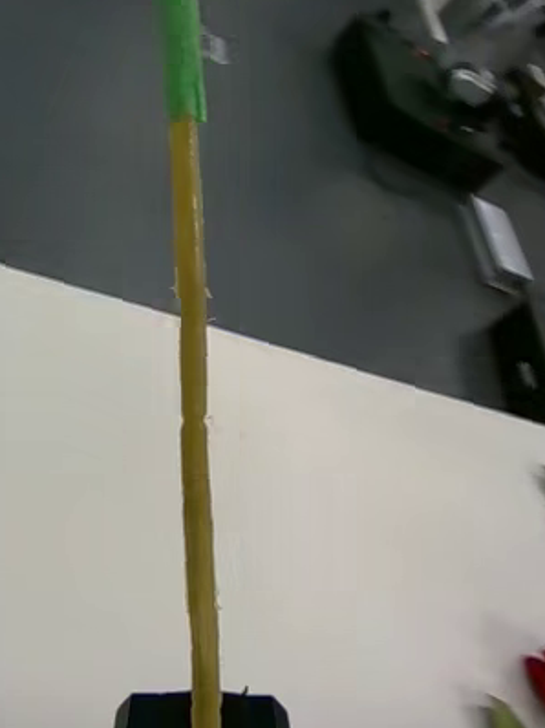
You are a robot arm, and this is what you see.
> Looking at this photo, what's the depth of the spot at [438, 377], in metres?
~2.303 metres
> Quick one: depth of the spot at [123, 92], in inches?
~81.2 inches
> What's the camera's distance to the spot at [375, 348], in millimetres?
~2164 millimetres
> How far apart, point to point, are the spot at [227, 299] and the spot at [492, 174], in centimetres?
~167.2 centimetres
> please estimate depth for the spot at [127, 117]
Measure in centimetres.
~201.3 centimetres
